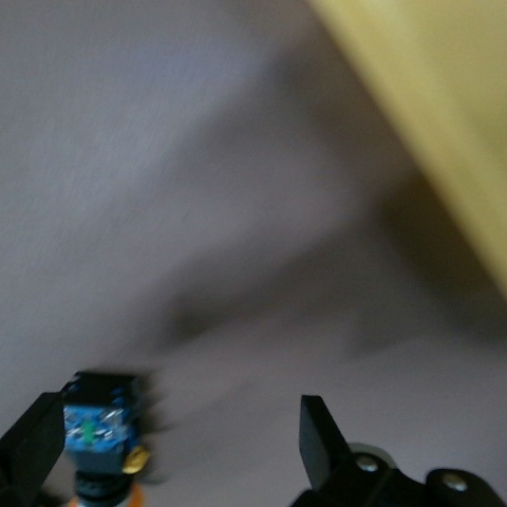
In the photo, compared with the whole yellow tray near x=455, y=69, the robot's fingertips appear lower.
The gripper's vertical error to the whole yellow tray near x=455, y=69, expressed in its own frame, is 0.130 meters up.
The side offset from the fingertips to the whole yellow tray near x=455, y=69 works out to 0.102 meters right.
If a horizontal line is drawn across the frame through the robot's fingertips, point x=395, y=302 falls above it.
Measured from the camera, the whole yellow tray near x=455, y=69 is 0.152 meters away.
